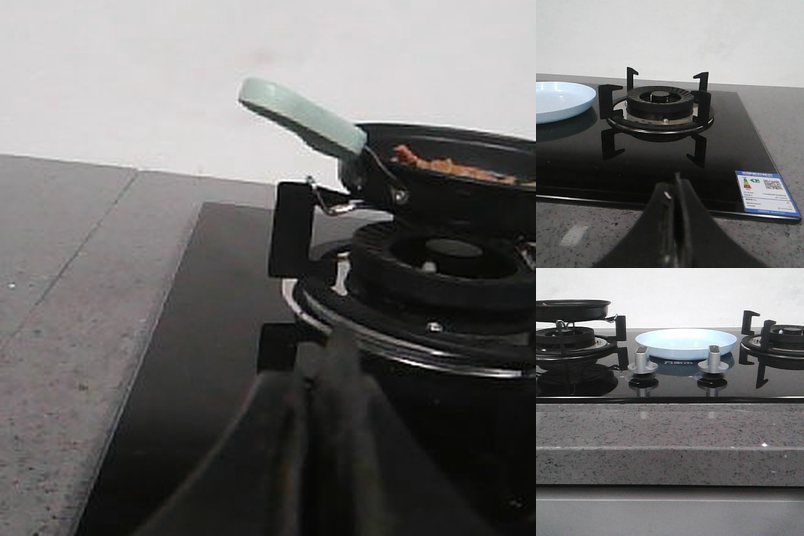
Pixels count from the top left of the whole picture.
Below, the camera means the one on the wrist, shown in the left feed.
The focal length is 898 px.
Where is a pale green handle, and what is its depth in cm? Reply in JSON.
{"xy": [303, 118], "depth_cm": 36.7}
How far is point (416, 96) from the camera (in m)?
0.727
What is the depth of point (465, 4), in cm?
70.7
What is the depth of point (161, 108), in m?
0.722
